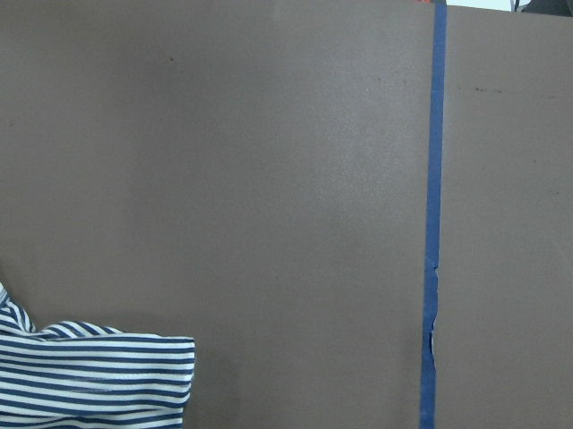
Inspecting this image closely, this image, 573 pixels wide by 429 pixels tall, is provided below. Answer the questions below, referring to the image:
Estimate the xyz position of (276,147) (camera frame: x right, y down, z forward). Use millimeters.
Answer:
(-9, -51, 318)

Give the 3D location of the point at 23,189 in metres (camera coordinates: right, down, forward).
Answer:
(-0.195, -0.018, 0.306)

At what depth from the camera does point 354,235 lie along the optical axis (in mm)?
302

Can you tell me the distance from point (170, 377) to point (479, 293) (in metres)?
0.22

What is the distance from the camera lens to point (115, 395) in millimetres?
255

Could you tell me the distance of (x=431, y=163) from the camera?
316 millimetres

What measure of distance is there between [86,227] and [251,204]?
0.393ft

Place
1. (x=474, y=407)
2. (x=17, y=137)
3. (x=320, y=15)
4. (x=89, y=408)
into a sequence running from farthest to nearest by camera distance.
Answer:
(x=320, y=15) > (x=17, y=137) > (x=474, y=407) > (x=89, y=408)

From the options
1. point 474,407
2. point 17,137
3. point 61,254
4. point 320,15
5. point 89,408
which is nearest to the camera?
point 89,408

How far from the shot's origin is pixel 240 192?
1.013 ft

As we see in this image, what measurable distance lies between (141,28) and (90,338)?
0.808ft

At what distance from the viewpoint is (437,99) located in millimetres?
329

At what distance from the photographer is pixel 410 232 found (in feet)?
0.99

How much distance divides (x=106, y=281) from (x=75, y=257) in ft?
0.10

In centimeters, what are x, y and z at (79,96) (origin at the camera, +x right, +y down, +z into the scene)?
(-16.4, -9.2, 32.6)

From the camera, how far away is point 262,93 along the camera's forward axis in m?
0.33

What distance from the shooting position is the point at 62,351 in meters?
0.26

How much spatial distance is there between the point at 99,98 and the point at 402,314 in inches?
11.07

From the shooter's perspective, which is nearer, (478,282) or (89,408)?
(89,408)

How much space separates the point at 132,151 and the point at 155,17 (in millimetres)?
120

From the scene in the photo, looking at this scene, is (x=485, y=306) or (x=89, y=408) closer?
(x=89, y=408)

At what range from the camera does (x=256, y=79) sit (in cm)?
33.2

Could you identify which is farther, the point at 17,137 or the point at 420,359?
the point at 17,137
